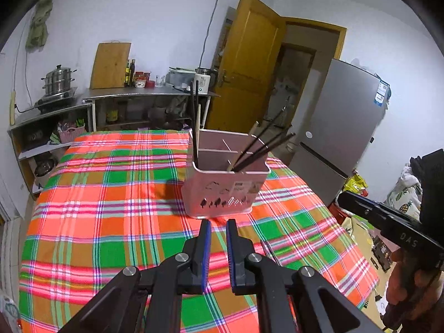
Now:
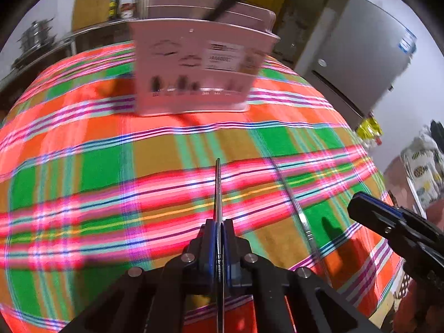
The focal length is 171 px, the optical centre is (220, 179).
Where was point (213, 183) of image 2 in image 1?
hidden
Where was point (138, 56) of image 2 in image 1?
[196, 188]
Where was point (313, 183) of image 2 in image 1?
[291, 251]
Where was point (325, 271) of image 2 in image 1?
hidden
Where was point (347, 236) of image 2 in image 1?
hidden
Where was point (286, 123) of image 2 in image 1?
[275, 217]
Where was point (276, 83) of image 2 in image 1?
[270, 183]
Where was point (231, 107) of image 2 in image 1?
[243, 210]
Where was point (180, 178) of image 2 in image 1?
[222, 255]
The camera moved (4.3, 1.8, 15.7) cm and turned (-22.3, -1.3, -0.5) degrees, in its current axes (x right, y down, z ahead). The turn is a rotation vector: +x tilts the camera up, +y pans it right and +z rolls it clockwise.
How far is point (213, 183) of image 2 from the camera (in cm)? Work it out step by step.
Same point in image 1: hidden, so can't triangulate
Depth by eye ≈ 14.6 cm
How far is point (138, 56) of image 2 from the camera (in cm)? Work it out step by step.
Same point in image 1: (196, 188)
Lens distortion: too large to triangulate
Depth by eye ≈ 11.2 cm
